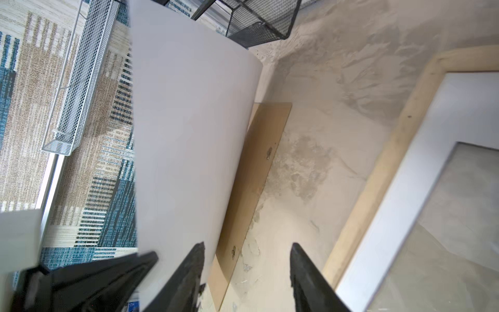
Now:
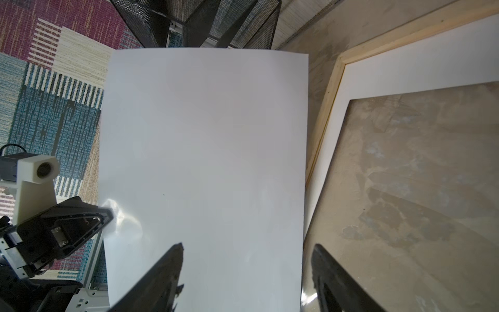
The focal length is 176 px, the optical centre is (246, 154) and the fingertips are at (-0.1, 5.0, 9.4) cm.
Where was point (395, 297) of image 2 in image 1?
out of view
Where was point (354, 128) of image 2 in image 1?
[457, 190]
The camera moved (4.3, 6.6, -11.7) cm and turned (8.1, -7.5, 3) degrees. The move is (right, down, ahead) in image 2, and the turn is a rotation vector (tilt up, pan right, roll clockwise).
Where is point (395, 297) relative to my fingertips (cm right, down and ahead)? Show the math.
Same point in image 1: out of view, so can't triangulate
Estimated depth ≈ 14.6 cm
Right of the camera ≈ 12.5 cm
Down from the camera ≈ 11.3 cm
Offset = (right, down, depth) - fingertips = (12.5, 11.3, 14.6) - (-0.1, 5.0, 9.4) = (12.6, 6.3, 5.2) cm
Between the fingers? no
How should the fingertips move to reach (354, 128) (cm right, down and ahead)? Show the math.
Same point in image 1: (457, 190)
Lens distortion: small
With the camera's turn undone = (457, 190) rotated by (-8.1, 7.5, -3) degrees = (538, 212)
Parallax in x = 538 - 354 = 184 px
Pixels from centre = 538 - 246 = 292 px
Depth = (focal length × move right - pixels from centre × move ahead) / parallax = (176 × 4.3 - 292 × (-11.7)) / 184 = (756.8 - (-3416.4)) / 184 = 4173.2 / 184 = 22.7 cm
Right of the camera ≈ 13.9 cm
Down from the camera ≈ -3.2 cm
Offset = (right, down, depth) - fingertips = (13.9, -3.2, 22.7) - (-0.1, 5.0, 9.4) = (14.0, -8.2, 13.3) cm
Between the fingers? no
